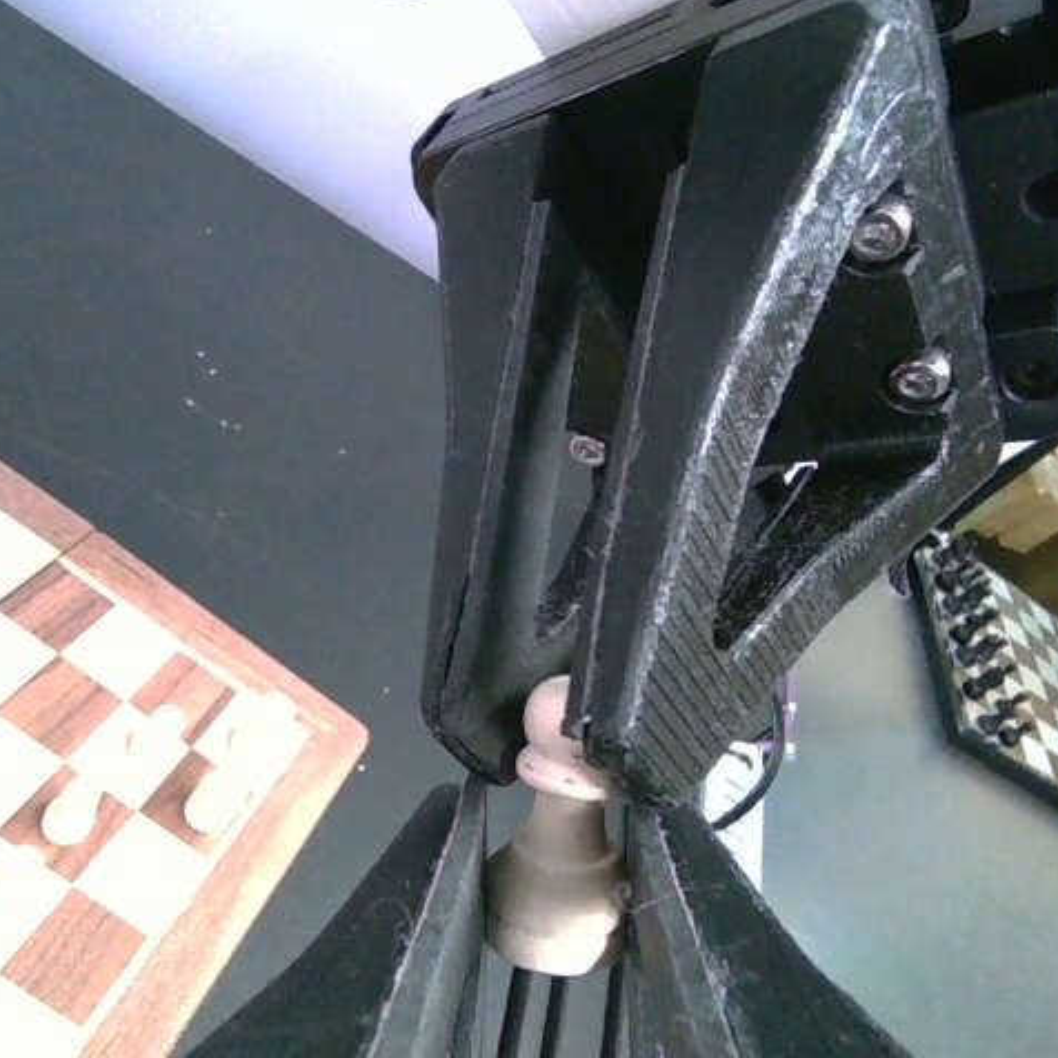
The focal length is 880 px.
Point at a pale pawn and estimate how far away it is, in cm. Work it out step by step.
Pixel: (559, 890)
Edges: (549, 681), (559, 974)
Apparent size = √((559 - 549)² + (974 - 681)²) = 293 px
Actual size ≈ 2.9 cm
Distance from the camera = focal length · actual size / apparent size = 880 · 2.9 / 293 = 8.7 cm
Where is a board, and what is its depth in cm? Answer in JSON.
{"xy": [10, 645], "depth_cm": 31.2}
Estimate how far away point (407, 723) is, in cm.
41.6
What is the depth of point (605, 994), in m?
0.382
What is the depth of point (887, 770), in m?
0.605
